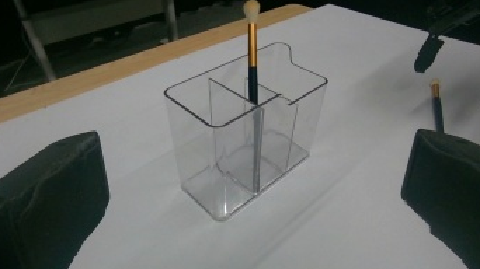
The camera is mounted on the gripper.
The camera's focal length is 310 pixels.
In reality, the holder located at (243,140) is 0.134 m wide.
